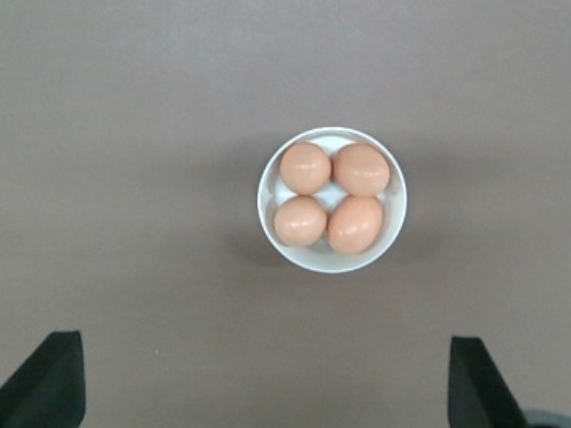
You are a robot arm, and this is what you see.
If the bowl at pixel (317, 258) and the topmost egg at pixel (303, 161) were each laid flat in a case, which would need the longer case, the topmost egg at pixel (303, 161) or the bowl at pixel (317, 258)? The bowl.
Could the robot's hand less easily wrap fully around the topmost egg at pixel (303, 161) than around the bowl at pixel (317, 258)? No.
